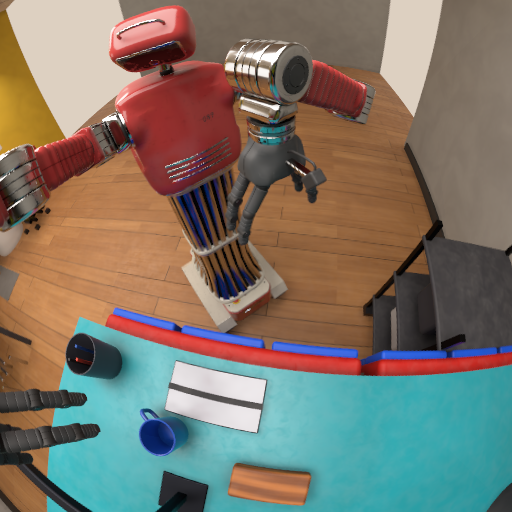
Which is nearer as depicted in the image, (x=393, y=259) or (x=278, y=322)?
(x=278, y=322)

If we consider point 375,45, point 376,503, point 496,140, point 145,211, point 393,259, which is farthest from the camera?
point 375,45

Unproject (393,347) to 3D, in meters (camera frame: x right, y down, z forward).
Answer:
(0.719, 0.479, 1.067)

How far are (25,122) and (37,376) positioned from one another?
11.502ft

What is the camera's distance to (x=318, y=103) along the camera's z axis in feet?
0.875

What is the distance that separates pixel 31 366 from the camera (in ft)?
4.273

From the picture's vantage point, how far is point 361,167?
2157 mm

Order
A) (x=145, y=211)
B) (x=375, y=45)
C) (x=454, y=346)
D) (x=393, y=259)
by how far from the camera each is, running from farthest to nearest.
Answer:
1. (x=375, y=45)
2. (x=145, y=211)
3. (x=393, y=259)
4. (x=454, y=346)

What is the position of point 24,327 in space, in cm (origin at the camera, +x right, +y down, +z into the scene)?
(-220.8, 68.2, 148.9)

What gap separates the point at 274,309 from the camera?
4.938 ft

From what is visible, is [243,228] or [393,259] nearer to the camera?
[243,228]

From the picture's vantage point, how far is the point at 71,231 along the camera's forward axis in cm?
202.6

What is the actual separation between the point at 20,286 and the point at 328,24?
22.555 ft

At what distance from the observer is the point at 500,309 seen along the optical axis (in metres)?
0.580

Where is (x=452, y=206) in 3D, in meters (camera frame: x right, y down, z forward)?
(1.570, -0.395, 1.465)

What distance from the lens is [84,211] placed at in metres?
2.156

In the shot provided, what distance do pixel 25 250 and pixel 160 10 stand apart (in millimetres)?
3112

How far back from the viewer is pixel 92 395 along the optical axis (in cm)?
51.0

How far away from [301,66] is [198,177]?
0.548m

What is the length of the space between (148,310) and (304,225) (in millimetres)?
1307

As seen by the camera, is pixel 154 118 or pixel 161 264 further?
pixel 161 264

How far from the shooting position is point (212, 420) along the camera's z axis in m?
0.479

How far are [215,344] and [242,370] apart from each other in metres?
0.116
